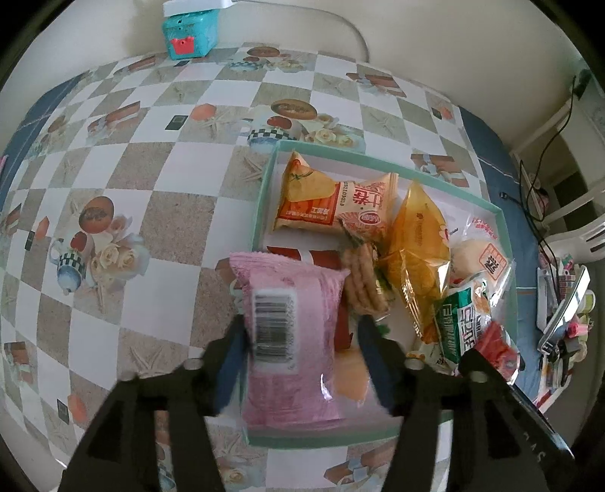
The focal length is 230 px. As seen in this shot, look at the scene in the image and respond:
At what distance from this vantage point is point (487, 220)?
0.766 ft

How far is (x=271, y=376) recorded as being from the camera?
3.90 inches

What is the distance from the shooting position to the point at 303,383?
0.101 metres

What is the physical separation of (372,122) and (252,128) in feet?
0.483

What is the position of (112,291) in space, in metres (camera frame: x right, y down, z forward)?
(-0.158, 0.026, 0.146)

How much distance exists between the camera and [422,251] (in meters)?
0.138

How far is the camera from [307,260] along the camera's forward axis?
15.2 cm

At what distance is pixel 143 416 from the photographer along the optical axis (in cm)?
4.9

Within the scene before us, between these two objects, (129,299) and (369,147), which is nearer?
(129,299)

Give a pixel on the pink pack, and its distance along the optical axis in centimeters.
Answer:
[291,340], 10.3 centimeters

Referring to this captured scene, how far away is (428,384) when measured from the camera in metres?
0.064

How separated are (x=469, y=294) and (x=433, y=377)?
10.7 centimetres

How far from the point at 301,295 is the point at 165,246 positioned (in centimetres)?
12.6

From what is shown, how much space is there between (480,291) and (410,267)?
0.085 metres

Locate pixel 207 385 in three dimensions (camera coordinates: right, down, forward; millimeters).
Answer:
(-33, 43, 68)

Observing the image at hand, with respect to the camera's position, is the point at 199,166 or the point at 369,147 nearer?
the point at 199,166

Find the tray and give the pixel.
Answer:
[507,242]

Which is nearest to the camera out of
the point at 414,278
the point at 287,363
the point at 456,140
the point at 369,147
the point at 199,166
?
the point at 287,363

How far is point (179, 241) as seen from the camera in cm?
16.8
